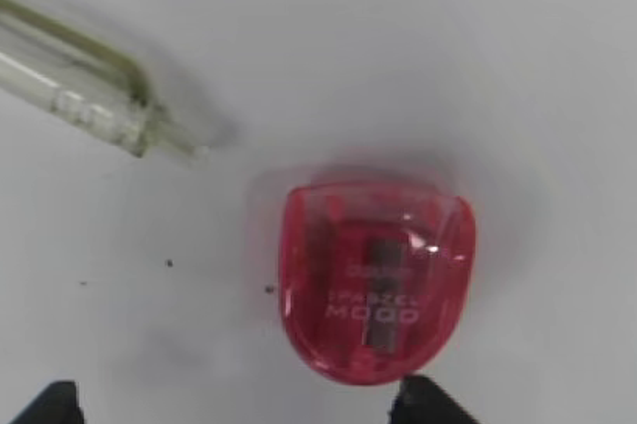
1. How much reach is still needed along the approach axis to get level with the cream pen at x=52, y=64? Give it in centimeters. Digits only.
4.5
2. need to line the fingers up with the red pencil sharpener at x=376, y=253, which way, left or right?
right
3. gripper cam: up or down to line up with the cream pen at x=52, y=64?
up
